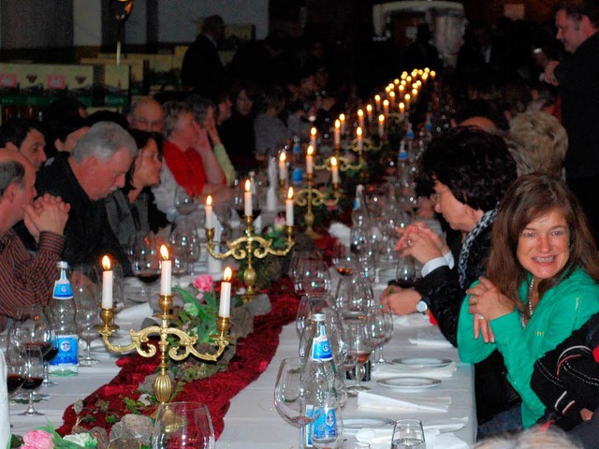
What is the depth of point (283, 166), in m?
5.766
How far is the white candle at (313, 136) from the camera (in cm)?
700.4
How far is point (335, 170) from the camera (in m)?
5.436
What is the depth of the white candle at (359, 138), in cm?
666.0
